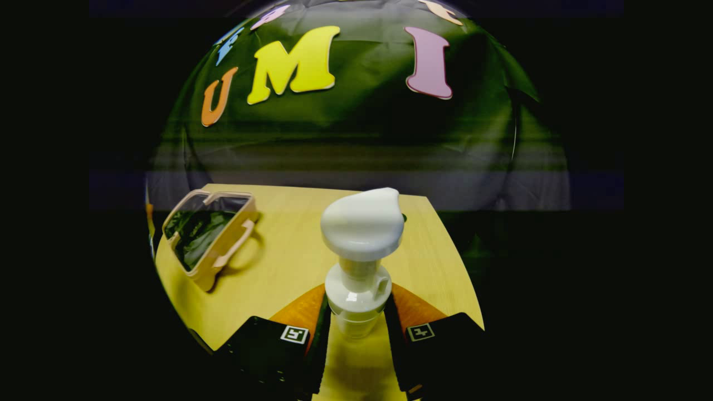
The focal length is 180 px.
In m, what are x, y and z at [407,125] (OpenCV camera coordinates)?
(0.177, -0.347, 0.523)

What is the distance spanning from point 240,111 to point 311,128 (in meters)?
0.32

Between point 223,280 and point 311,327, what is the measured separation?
0.32 m

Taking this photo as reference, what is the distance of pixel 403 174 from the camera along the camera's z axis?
636 millimetres

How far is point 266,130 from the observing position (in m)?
0.55

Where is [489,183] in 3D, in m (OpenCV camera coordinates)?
(0.584, -0.166, 0.624)

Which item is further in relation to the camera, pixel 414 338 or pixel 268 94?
pixel 268 94

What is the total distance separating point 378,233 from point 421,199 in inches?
22.87

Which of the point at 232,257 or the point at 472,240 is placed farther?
the point at 472,240

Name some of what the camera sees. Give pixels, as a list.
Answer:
- suitcase (209, 234)

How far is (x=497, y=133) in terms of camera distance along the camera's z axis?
477mm

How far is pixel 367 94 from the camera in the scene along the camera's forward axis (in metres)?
0.46

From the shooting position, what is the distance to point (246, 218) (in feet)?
1.24

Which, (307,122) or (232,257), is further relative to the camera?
(307,122)

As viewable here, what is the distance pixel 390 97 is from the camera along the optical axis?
463mm

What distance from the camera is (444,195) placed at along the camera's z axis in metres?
0.68

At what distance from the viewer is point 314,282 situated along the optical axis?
0.990 ft

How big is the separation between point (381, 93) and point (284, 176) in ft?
1.62
